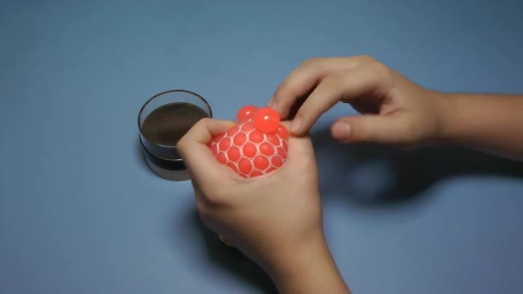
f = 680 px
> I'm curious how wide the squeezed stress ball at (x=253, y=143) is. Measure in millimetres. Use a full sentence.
Side to side, the width of the squeezed stress ball at (x=253, y=143) is about 52 millimetres.
